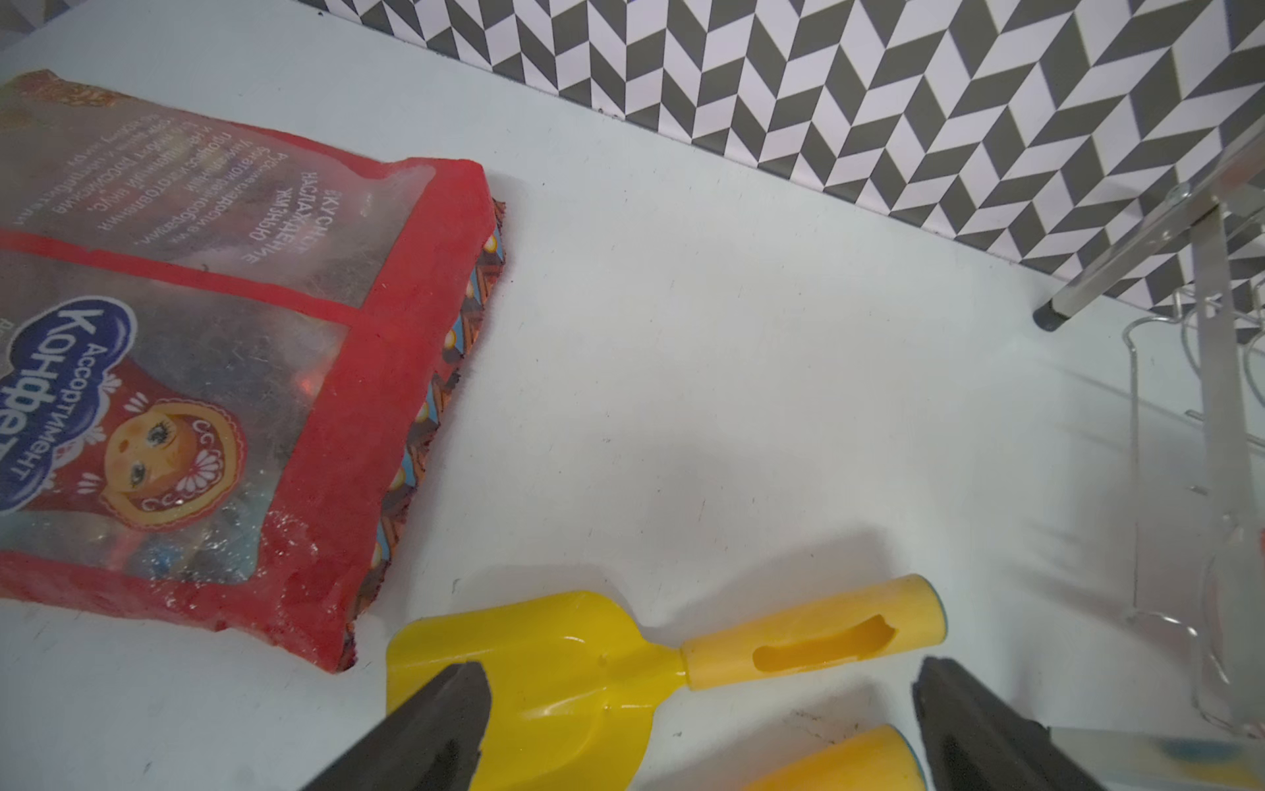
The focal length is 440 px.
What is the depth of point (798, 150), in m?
0.302
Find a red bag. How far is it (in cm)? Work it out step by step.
Position in the image: (397, 384)
Edge pixels: (157, 620), (262, 128)
Apparent size = √((262 - 157)² + (620 - 128)²) = 503 px
Physical size ≈ 21.4 cm
Distance from the camera = focal length · physical size / apparent size = 440 · 21.4 / 503 = 18.7 cm
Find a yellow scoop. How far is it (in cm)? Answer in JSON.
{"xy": [568, 671], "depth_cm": 16.5}
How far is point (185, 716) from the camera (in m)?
0.157
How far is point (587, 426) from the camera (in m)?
0.222
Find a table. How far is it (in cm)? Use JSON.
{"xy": [719, 341], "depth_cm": 25.8}
